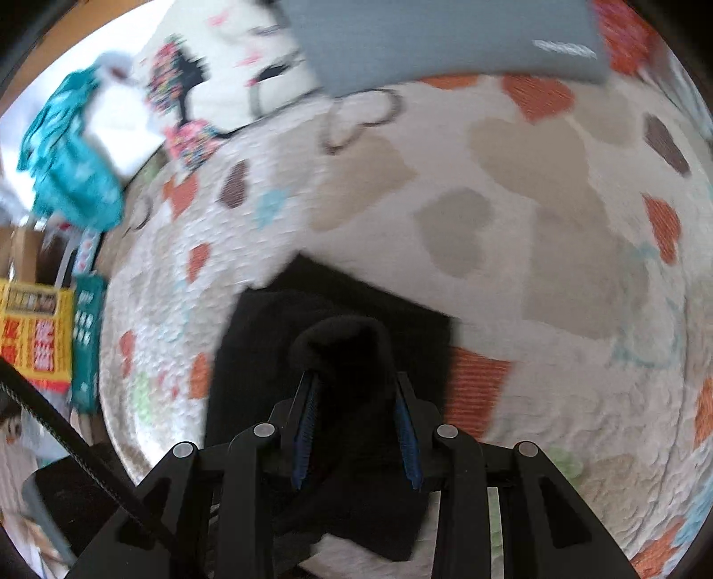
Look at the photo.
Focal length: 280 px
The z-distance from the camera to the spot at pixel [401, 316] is 18.6 centimeters.
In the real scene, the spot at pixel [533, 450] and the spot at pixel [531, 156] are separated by 22.2 centimeters, point to point.
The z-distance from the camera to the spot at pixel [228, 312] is 29.5 centimeters.
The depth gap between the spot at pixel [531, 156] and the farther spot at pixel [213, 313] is 14.2 centimeters.
